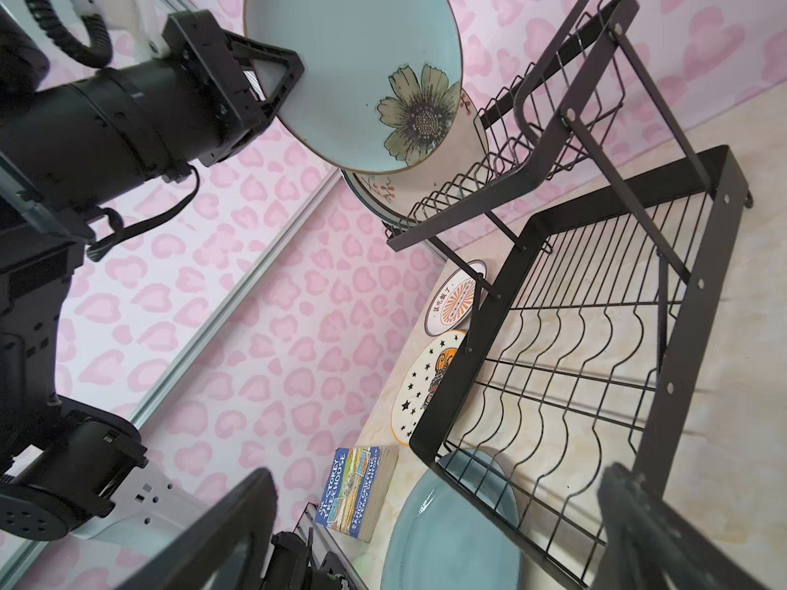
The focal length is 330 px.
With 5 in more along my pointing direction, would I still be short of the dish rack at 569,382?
Yes
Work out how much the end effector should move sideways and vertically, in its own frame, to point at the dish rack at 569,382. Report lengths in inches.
Right by 6.5 in; down by 6.9 in
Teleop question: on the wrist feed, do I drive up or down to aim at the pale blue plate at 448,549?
Down
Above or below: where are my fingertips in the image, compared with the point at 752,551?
Above
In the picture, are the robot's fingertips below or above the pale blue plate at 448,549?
Above
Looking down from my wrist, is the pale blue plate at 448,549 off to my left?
No
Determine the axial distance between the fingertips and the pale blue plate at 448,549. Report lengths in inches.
6.2 in
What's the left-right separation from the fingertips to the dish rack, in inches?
Right by 6.5 in
